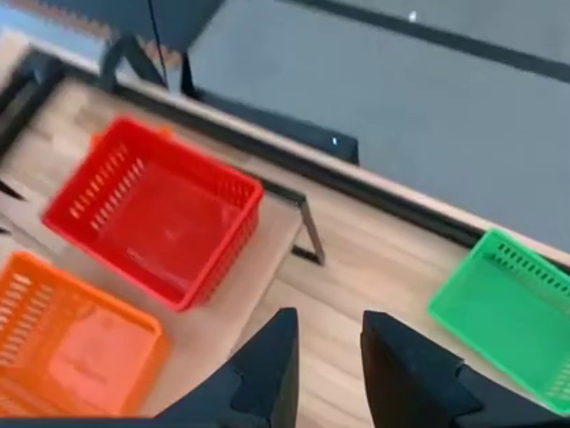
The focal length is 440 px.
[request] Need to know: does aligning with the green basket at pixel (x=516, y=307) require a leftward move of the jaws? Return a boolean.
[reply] false
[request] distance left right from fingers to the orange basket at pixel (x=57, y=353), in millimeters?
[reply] 219 mm to the left, approximately.
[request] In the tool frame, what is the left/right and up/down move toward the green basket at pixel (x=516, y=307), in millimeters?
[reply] The gripper should go 234 mm to the right and 174 mm down.
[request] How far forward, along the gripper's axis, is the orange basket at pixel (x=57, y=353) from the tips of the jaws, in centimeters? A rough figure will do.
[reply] That'd be 24 cm.
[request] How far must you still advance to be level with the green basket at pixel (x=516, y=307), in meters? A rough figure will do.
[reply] Roughly 0.33 m.
